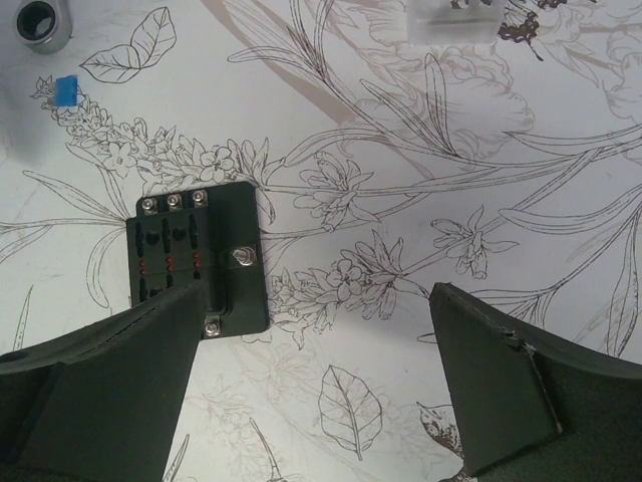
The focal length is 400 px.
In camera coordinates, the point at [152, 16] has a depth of 0.249 m.
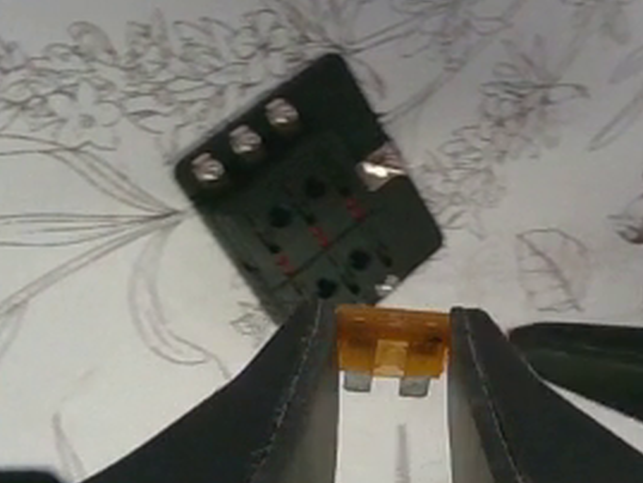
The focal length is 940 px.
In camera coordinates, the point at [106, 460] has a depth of 0.312 m.
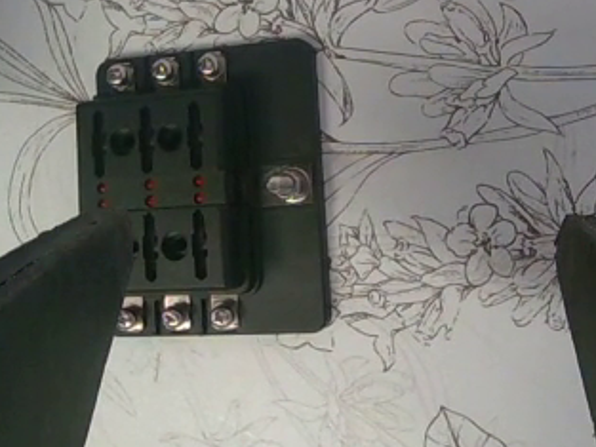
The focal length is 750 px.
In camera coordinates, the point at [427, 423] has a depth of 0.216 m.
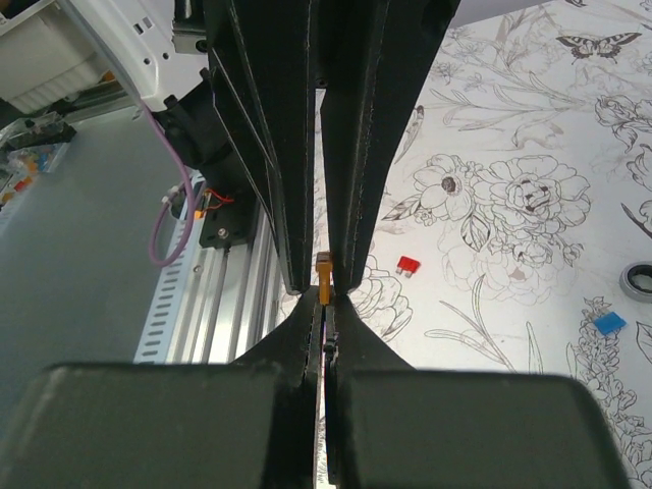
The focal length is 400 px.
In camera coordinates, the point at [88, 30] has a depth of 0.355 m.
